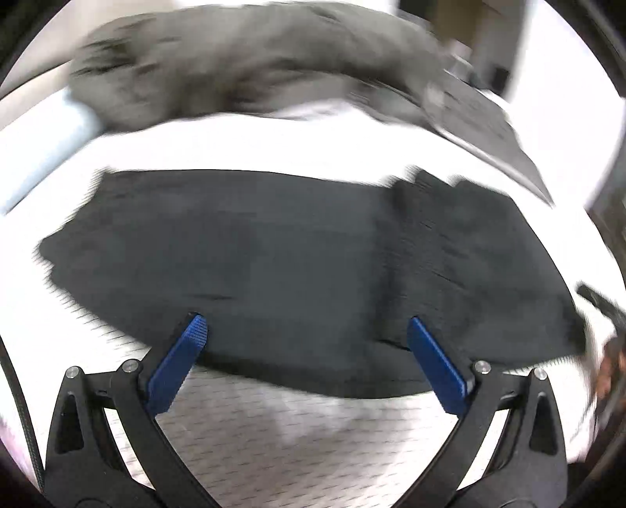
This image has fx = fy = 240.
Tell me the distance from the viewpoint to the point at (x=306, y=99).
0.509 m.
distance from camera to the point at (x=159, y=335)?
0.155 m.
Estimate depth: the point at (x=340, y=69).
0.551 m.
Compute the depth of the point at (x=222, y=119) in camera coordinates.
0.448 m.
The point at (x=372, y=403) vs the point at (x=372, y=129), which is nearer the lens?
The point at (x=372, y=403).
